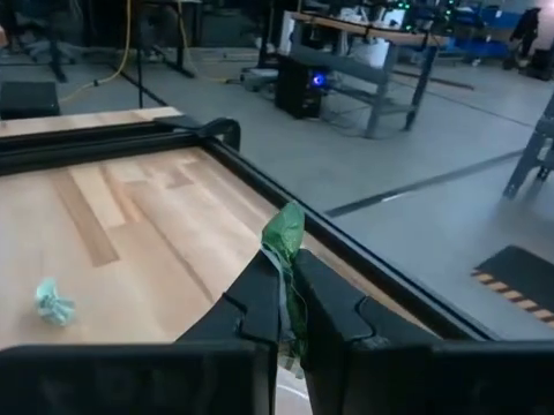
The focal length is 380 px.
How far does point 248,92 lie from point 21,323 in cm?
381.5

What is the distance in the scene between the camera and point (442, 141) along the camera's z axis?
3.399 meters

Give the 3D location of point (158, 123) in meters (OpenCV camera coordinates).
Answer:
(-0.181, -0.128, 0.561)

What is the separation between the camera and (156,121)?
0.564 meters

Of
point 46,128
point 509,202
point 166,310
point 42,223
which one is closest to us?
point 166,310

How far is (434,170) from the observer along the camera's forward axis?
280.7 cm

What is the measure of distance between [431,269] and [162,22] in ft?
11.994

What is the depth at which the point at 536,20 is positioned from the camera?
508.7 cm

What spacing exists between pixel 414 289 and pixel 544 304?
1.765 metres

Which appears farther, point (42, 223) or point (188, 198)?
point (188, 198)

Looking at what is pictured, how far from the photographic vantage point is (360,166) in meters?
2.669

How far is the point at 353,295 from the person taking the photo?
0.076 meters

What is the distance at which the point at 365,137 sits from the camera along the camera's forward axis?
3182mm

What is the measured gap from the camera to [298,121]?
10.772 ft

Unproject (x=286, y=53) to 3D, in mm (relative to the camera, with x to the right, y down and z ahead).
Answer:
(86, -1406, 3416)

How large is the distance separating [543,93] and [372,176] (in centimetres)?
399.5

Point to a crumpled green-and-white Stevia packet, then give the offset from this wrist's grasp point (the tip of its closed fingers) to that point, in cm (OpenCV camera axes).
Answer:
[284, 247], offset (-0.2, -0.6, -0.1)

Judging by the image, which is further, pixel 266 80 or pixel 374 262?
pixel 266 80
